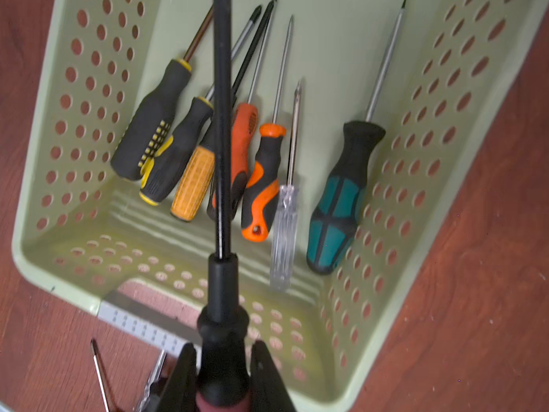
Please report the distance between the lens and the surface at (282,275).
Around 0.224 m
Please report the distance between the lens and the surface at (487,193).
Around 0.220 m
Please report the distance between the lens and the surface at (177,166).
Around 0.191 m
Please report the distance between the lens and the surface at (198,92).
Around 0.208 m
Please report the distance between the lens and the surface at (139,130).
Around 0.184 m
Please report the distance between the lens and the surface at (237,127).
Around 0.194 m
